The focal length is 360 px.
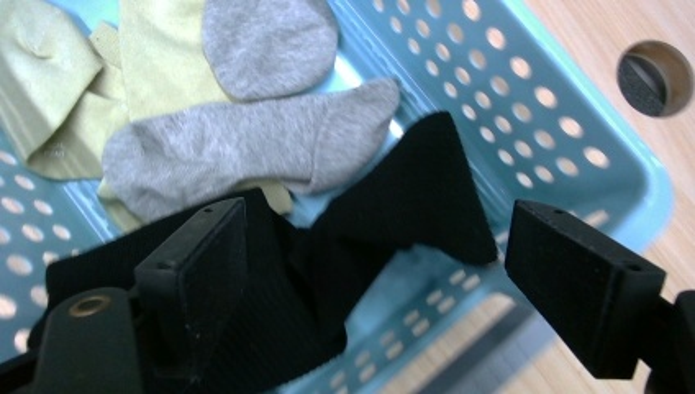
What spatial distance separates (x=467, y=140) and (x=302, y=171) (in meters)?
0.093

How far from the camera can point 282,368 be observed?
0.504ft

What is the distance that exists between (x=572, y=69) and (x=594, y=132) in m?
0.024

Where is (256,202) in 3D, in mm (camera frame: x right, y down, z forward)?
(-42, 3, 164)

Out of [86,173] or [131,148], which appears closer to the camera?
[131,148]

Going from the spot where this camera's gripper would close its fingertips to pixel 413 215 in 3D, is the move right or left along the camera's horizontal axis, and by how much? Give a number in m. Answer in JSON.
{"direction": "right", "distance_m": 0.020}

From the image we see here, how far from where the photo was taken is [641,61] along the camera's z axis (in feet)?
0.744

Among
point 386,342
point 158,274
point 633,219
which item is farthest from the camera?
point 386,342

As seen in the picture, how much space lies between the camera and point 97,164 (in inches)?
7.42

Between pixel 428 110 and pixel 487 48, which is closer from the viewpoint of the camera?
pixel 487 48

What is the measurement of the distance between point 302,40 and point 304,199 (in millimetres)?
88

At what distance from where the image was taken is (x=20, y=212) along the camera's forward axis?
15.4 cm

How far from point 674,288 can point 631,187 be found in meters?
0.128

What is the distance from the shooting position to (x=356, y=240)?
15.6 centimetres

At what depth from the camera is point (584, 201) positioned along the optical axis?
150 millimetres

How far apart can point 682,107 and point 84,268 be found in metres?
0.324

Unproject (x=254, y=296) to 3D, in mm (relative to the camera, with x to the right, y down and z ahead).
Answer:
(-39, 42, 150)

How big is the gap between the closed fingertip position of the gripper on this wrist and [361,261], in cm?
5.2

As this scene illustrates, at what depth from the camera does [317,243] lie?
159 millimetres

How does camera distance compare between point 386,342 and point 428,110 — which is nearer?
point 386,342

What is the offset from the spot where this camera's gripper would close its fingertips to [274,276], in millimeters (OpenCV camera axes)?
(-40, 28, 41)

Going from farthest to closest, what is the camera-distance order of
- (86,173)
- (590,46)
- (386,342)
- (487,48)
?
(590,46), (86,173), (386,342), (487,48)

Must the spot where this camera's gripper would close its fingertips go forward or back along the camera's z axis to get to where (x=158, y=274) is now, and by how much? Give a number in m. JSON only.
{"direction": "back", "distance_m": 0.050}

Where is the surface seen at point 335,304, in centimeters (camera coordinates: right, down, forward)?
(-0.5, 4.7, 15.6)

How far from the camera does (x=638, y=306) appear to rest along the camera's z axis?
0.207ft

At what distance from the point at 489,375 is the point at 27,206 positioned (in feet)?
0.664

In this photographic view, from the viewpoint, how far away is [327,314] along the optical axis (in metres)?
0.156
